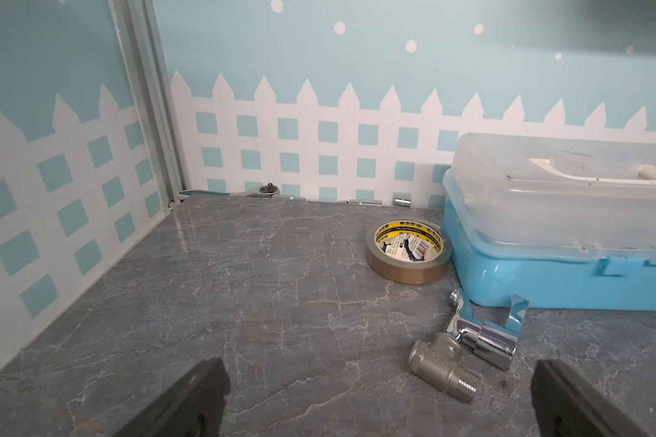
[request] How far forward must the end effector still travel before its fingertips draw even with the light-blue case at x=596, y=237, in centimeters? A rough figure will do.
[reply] About 17 centimeters.
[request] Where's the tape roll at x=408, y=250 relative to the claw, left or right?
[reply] Right.
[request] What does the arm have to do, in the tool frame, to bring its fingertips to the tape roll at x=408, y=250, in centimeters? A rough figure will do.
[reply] Right by 4 centimeters, down by 13 centimeters and forward by 24 centimeters.
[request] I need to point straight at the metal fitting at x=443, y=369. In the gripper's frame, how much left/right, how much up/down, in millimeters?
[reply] Right by 52 millimeters and down by 125 millimeters.
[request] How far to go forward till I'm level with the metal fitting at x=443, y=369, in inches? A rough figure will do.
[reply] About 4 inches.
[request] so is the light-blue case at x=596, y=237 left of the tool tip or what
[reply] No.
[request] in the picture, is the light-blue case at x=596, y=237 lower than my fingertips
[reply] No.
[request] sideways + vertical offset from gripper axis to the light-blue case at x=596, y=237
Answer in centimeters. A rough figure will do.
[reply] Right by 19 centimeters and down by 7 centimeters.
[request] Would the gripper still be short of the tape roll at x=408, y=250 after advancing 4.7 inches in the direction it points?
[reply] Yes.
